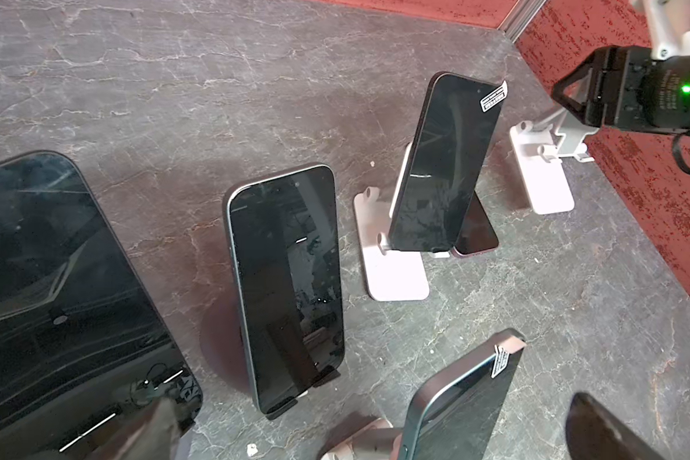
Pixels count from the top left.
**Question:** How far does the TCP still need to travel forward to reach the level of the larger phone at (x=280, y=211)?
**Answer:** Around 13.4cm forward.

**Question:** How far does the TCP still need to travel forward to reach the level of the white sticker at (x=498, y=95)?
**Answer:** Around 25.8cm forward.

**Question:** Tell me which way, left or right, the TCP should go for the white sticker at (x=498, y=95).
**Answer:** For the white sticker at (x=498, y=95), it's right.

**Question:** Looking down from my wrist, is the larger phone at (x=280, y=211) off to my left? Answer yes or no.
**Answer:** Yes

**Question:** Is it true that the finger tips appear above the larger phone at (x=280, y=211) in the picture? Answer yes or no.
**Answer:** No.

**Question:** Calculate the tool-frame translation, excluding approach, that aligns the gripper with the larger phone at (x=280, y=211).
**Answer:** It's 5.2cm left and 2.3cm down in the gripper's frame.

